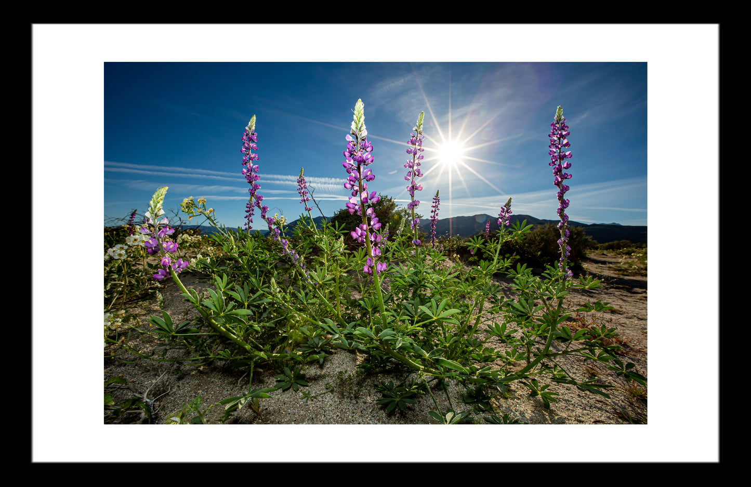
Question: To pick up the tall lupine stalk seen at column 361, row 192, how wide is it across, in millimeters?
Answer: 34 mm

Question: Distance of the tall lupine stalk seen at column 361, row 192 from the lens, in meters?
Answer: 0.30 m

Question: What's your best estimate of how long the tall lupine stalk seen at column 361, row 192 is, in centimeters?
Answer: 22 cm

